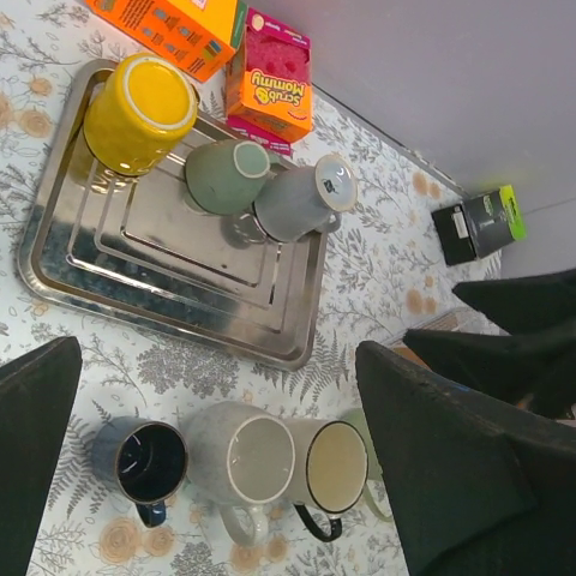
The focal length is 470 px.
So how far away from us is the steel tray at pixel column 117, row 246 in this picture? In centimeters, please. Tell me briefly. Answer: Somewhere near 46.8 centimetres.
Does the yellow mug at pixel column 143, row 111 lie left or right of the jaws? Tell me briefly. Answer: left
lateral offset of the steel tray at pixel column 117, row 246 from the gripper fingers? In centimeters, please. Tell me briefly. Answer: From here, 10.4 centimetres left.
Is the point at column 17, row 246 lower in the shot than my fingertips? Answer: No.
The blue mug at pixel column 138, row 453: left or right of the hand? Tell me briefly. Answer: Left, no doubt.
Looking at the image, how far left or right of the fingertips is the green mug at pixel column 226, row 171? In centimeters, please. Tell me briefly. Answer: Just about 0.5 centimetres right.
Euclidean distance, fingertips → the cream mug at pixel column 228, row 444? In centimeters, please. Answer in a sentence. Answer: The fingertips are 28.0 centimetres from the cream mug at pixel column 228, row 444.
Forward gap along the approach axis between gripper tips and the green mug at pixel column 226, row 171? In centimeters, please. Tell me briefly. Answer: Approx. 33.0 centimetres.
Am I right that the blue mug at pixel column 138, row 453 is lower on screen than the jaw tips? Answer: Yes.
